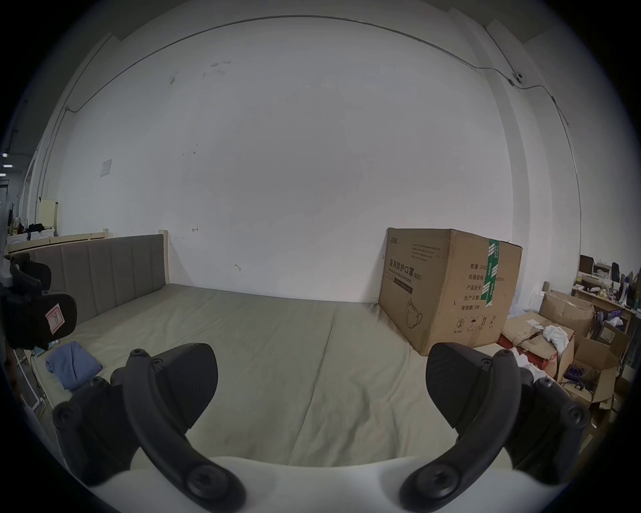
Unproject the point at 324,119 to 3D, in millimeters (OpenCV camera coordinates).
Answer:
(27, -877, 1011)

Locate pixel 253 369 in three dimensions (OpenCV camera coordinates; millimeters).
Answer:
(-201, 339, 486)

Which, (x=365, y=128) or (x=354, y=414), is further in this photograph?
(x=365, y=128)

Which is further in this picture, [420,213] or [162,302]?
[420,213]

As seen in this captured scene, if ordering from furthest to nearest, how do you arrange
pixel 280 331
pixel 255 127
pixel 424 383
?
1. pixel 255 127
2. pixel 280 331
3. pixel 424 383

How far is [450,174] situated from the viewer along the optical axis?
3.501ft

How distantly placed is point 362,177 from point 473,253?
0.769m

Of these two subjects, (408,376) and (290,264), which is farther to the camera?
(290,264)

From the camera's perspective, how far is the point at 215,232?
1.082 meters

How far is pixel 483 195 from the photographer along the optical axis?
1091 mm

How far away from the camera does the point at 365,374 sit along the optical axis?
50.9cm

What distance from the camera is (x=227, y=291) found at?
1093 millimetres

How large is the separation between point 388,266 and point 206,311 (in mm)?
1024

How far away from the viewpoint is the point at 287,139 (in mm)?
1022

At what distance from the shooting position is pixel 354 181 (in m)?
1.079

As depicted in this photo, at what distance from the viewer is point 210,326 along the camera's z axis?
2.207ft

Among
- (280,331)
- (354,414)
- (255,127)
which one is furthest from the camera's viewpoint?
(255,127)

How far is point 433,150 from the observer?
1.046 metres

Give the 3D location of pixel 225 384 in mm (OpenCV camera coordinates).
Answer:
(-257, 346, 399)

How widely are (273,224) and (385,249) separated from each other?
70.4 centimetres

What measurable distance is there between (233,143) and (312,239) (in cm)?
82.0

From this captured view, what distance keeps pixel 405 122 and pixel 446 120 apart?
1.342ft

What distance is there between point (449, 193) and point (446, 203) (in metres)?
0.085
